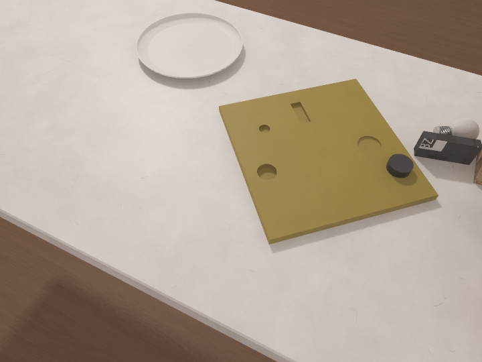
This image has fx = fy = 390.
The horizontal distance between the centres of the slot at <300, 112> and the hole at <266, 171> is 11.5 cm.
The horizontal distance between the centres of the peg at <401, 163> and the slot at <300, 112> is 14.9 cm.
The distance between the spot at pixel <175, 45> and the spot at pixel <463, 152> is 45.4 cm.
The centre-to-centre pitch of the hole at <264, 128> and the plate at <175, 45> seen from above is 21.9 cm.
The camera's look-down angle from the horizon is 54°.
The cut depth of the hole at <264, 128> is 0.5 cm.
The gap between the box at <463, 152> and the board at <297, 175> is 1.1 cm.
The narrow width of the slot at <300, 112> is 1.5 cm.
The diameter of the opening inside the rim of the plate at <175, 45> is 16.8 cm.
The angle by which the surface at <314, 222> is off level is 0°.
